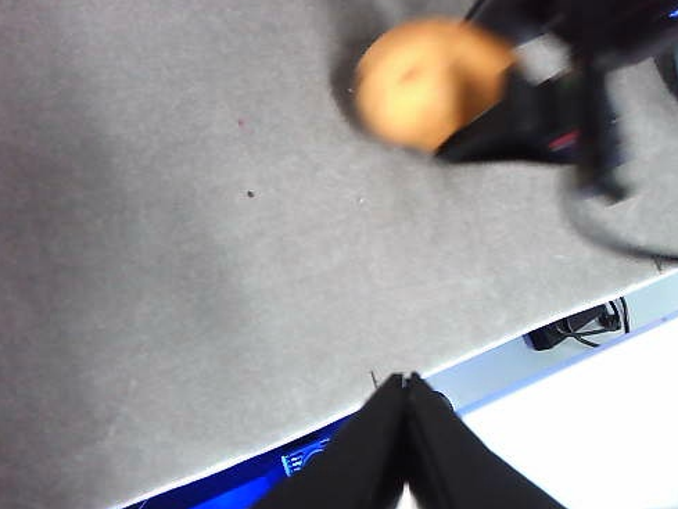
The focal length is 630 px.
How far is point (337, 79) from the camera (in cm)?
33.6
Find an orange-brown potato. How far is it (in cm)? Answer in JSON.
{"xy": [431, 72], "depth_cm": 29.5}
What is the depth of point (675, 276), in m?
0.427
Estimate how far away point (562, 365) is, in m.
0.374
